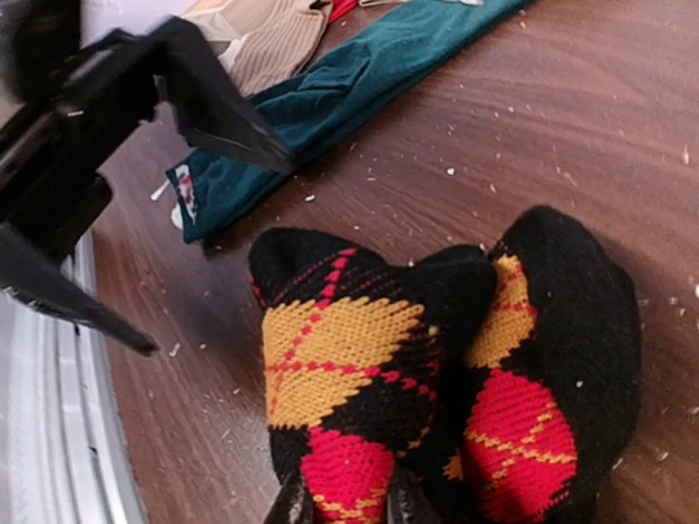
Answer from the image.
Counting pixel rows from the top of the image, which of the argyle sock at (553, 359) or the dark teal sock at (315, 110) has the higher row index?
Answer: The argyle sock.
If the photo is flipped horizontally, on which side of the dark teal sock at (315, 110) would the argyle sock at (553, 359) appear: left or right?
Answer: Left.
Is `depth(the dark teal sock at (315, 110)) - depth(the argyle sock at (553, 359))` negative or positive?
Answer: Positive.
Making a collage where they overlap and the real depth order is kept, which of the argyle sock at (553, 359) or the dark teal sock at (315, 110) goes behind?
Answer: The dark teal sock.
